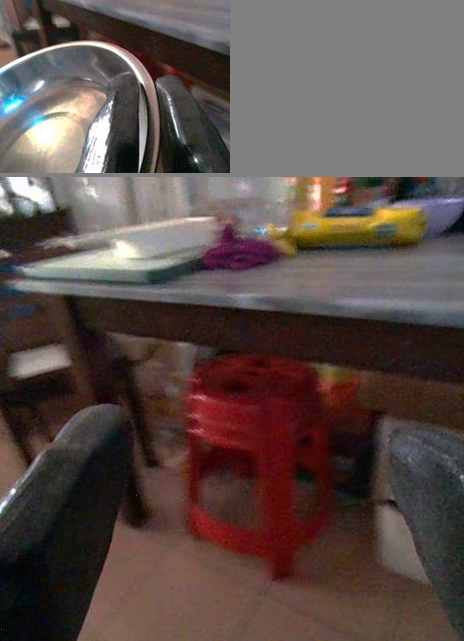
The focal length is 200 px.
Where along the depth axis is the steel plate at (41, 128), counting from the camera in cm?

17.2 centimeters

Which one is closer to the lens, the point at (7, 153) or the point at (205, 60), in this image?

the point at (7, 153)

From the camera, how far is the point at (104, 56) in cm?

14.9 centimeters

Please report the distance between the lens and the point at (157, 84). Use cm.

9.1 centimeters

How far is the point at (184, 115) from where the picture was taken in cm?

6.6 centimeters

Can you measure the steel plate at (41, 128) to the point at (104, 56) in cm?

8.0 centimeters

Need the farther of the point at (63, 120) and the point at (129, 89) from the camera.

the point at (63, 120)

